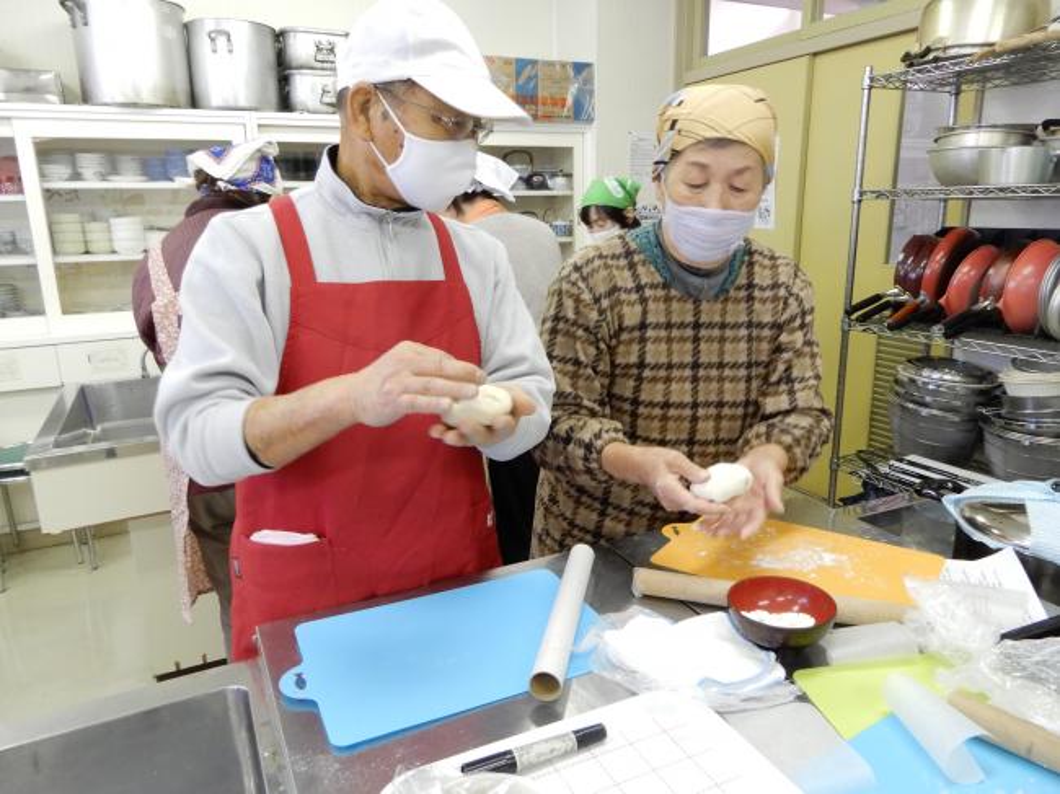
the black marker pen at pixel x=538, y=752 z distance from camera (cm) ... 100
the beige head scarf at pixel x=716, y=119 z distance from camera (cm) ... 147
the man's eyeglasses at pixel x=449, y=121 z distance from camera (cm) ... 130
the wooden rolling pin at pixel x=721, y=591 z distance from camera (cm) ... 126
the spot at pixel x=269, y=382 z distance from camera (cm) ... 126
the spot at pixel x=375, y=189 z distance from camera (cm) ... 133
